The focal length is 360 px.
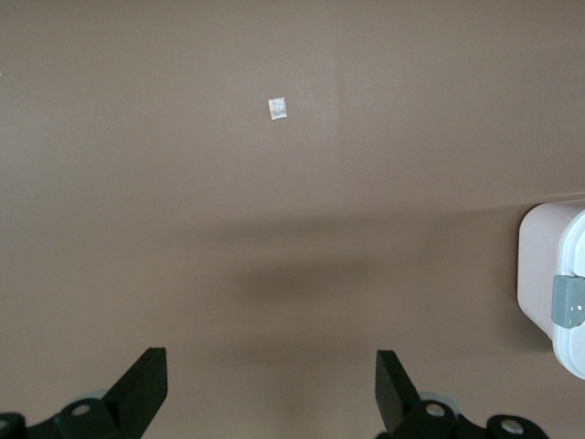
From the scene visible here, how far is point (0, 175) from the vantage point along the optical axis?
57.5 cm

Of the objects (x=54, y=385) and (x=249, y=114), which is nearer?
(x=249, y=114)

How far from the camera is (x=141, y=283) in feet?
1.997

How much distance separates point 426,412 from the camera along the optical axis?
0.344 ft

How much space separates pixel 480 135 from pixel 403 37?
19.1 centimetres

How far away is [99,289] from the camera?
61.2cm

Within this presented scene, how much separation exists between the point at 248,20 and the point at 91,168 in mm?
339

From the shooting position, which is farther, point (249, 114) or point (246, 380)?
point (246, 380)

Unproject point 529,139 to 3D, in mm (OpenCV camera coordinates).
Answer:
(364, -130, 545)

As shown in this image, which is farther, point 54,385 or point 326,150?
point 54,385

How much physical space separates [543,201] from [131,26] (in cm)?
69.4

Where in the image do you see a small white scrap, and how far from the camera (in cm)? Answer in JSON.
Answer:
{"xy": [277, 109], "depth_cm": 54.9}

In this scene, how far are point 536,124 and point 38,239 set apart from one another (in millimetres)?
827

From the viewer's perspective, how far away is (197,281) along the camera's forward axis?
1.991ft

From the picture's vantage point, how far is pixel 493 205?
1.859 feet

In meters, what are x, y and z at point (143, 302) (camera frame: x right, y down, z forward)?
(-0.266, 0.137, 0.615)

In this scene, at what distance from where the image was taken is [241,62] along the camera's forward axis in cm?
53.6

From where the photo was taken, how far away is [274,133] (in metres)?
0.556
